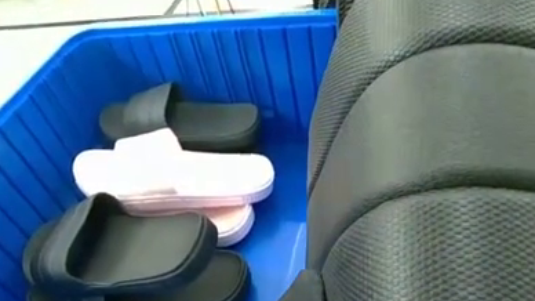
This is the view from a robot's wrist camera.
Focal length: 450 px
How wide does the strap at column 148, row 109 measure?
[a] 14 centimetres
[b] 8 centimetres
=> b
distance from camera to the black slide at column 211, row 126?
[a] 61 centimetres
[b] 29 centimetres
=> a
